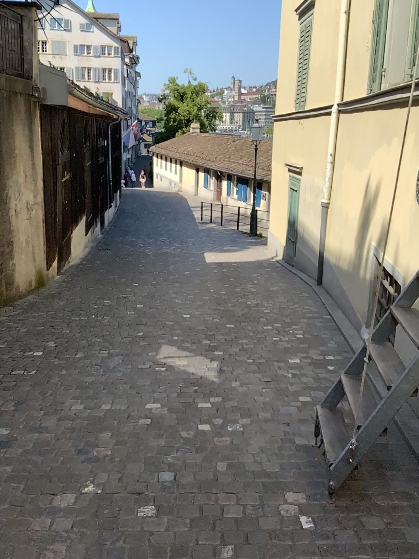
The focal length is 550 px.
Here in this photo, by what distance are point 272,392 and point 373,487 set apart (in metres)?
1.37

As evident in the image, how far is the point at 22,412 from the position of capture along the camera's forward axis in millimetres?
3692

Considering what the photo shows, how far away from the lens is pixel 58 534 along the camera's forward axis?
2.39 m

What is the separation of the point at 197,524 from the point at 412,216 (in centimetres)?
254

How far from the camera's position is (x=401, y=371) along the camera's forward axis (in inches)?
98.0

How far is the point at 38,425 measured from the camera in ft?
11.4

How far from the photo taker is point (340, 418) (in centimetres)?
313

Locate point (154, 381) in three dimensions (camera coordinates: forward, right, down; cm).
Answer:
(427, -43, 79)

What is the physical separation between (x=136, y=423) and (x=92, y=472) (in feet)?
2.10

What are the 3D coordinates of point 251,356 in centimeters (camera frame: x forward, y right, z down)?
(489, 38, 68)

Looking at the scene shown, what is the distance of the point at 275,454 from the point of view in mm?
3112

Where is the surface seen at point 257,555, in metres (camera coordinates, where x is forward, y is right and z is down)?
(2.25, 0.19, 1.11)

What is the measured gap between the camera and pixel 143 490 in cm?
273

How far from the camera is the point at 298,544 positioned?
2.32 m

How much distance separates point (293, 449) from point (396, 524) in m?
0.80

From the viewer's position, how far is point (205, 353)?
4.98 metres
